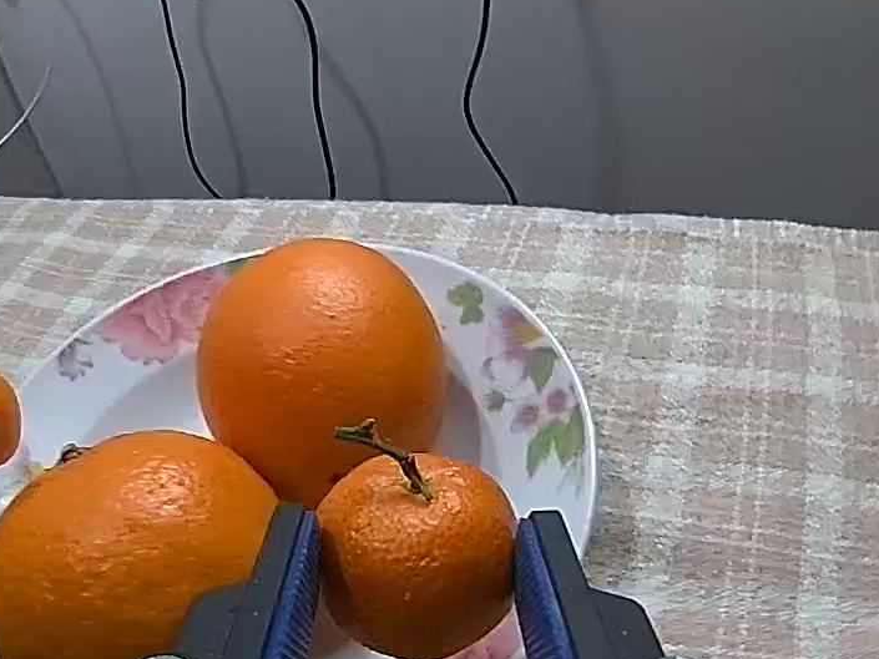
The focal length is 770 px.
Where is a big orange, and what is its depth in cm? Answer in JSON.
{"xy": [316, 339], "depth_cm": 17.4}
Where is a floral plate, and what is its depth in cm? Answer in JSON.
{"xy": [516, 411], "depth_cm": 20.1}
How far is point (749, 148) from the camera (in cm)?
43.6
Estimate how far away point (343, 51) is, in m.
0.486
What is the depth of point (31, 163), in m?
0.641
